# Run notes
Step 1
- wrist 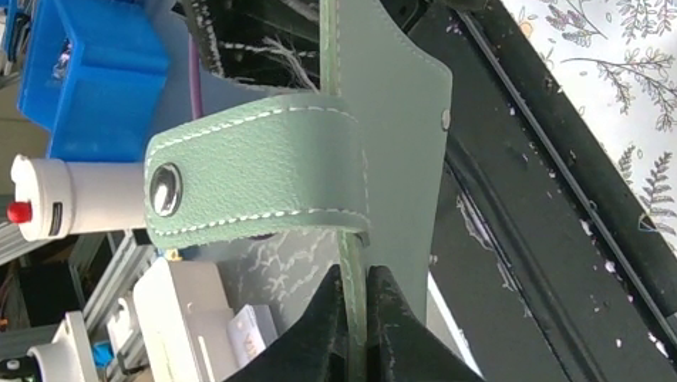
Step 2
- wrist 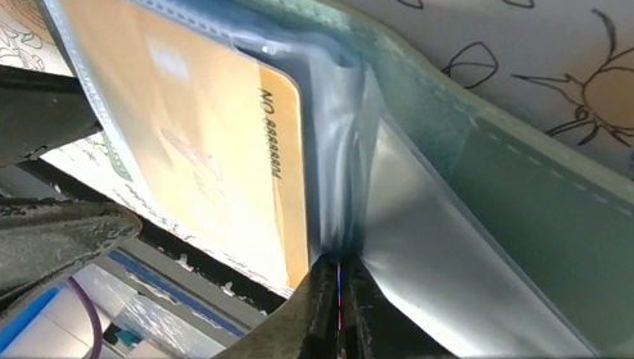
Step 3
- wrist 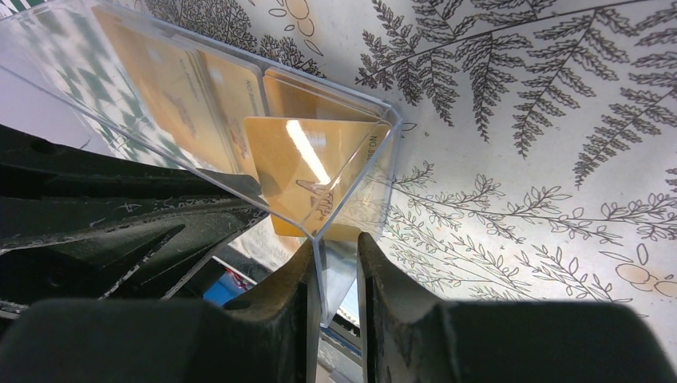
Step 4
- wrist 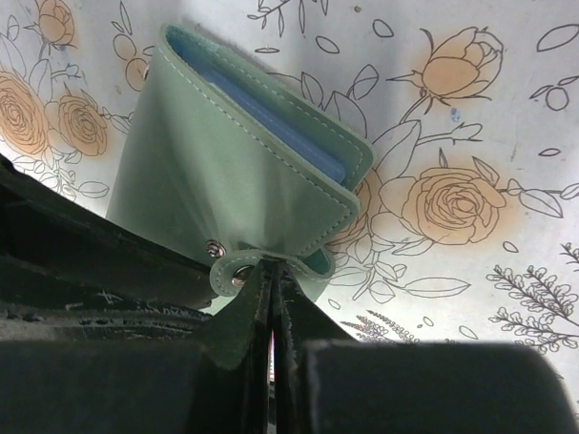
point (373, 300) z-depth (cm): 15.2
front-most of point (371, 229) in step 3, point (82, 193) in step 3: point (82, 193) in step 3
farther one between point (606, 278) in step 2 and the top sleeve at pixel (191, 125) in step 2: top sleeve at pixel (191, 125) in step 2
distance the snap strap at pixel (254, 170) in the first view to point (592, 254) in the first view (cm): 30.2
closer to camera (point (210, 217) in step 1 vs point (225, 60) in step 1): point (210, 217) in step 1
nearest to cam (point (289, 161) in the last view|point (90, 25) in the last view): point (289, 161) in the last view
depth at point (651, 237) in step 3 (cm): 10.2
